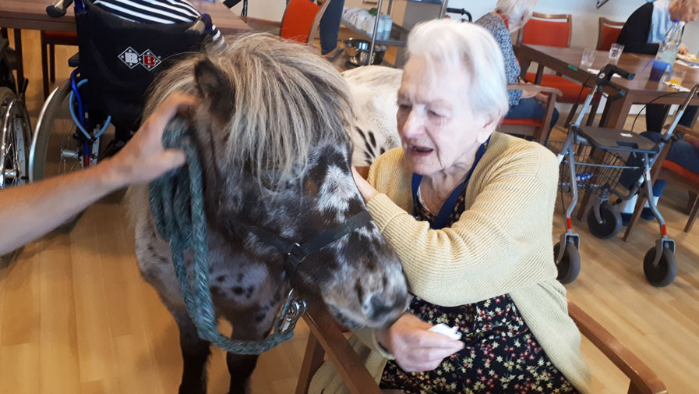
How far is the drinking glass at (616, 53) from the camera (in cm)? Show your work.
Edge pixels: (619, 44), (613, 63)
Actual span ≈ 17.0 cm
Apparent span = √((619 - 613)² + (63 - 44)²) = 20 px
Focal length ≈ 530 px
Distance = focal length × actual span / apparent span = 530 × 17.0 / 20 = 450.5 cm
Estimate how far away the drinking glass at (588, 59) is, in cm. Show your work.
Edge pixels: (590, 48), (585, 68)
Actual span ≈ 15.7 cm
Apparent span = √((590 - 585)² + (68 - 48)²) = 21 px
Distance = focal length × actual span / apparent span = 530 × 15.7 / 21 = 396.2 cm
